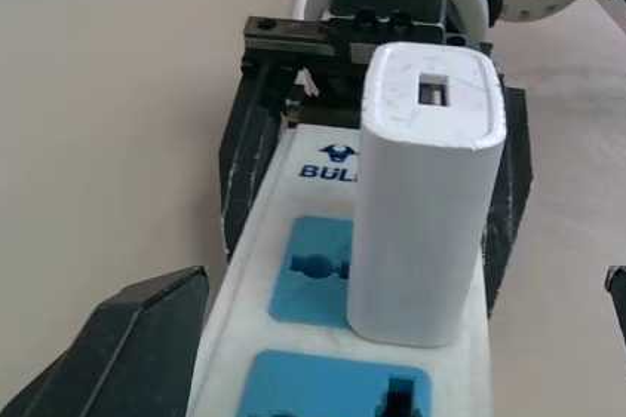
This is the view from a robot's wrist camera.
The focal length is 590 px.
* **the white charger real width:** 2.4 centimetres
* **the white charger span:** 6.3 centimetres
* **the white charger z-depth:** 10.3 centimetres
